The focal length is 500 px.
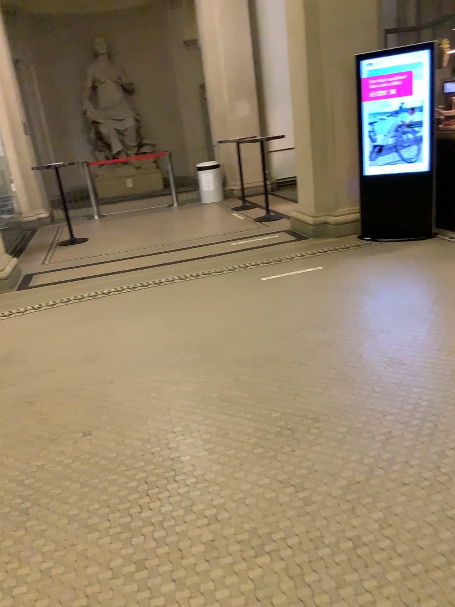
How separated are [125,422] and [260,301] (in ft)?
5.77

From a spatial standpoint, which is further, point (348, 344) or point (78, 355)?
point (78, 355)

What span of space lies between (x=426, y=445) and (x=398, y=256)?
2954mm

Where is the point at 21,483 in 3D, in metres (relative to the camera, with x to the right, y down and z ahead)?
(-0.88, 0.80, 2.16)

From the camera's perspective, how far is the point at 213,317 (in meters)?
3.76

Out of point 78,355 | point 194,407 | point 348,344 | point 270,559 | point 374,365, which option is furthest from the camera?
point 78,355

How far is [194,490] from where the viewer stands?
198cm

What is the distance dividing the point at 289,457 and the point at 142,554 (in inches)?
27.9

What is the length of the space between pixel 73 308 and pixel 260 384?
2.30m

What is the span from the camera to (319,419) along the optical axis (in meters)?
2.34

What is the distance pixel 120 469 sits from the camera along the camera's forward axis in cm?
216

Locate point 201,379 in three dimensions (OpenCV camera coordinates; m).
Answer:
(-0.14, 0.47, 2.86)

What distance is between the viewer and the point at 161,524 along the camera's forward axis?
1.83 m

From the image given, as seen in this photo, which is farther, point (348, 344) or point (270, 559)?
point (348, 344)

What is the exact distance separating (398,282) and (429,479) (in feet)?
7.73

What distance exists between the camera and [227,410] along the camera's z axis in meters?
2.52

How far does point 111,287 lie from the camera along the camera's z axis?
4.89 meters

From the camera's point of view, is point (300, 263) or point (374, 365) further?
point (300, 263)

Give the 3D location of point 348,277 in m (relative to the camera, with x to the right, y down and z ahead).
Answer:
(1.04, -0.17, 4.28)

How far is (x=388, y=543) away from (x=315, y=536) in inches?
9.3

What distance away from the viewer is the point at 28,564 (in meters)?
1.73

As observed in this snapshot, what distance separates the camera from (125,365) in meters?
3.17

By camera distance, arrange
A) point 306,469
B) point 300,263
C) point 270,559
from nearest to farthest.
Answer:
point 270,559, point 306,469, point 300,263
